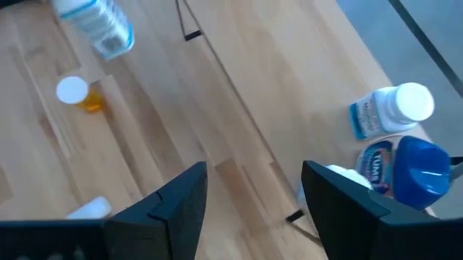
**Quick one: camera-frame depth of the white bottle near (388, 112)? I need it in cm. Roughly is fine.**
23 centimetres

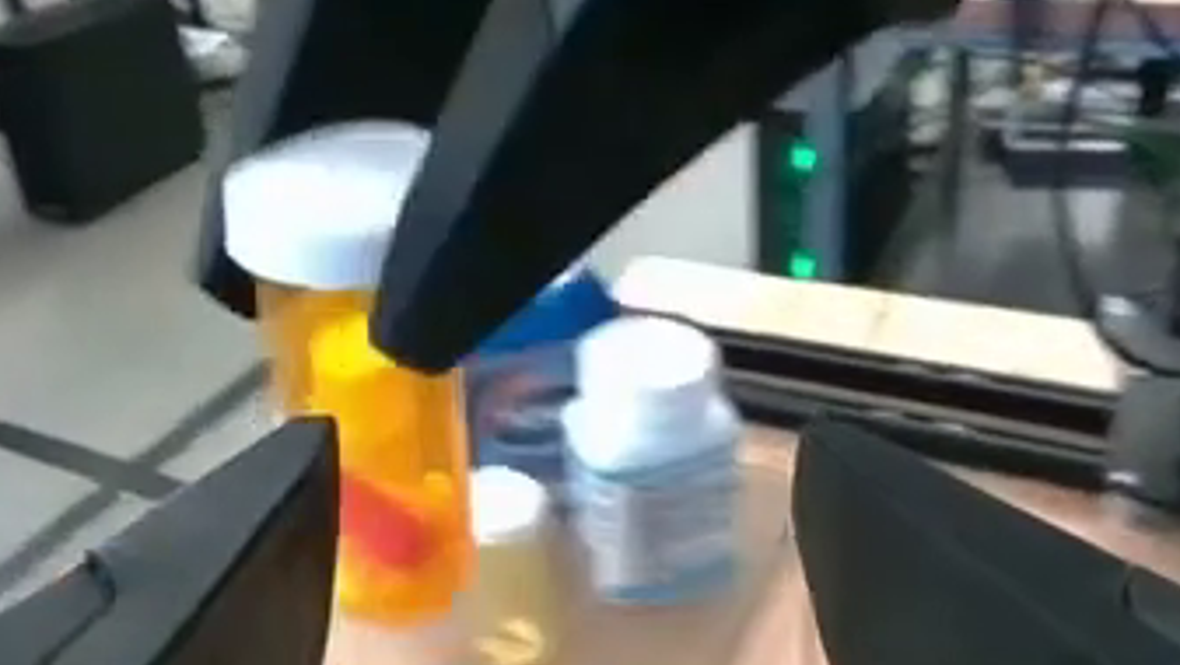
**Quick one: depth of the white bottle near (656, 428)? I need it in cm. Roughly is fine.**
34 centimetres

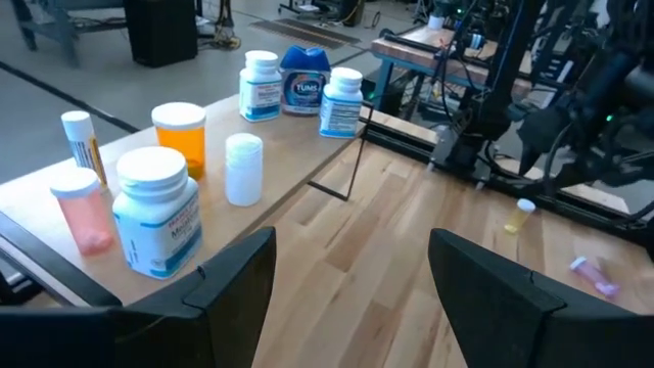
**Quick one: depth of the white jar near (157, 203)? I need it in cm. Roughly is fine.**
20 centimetres

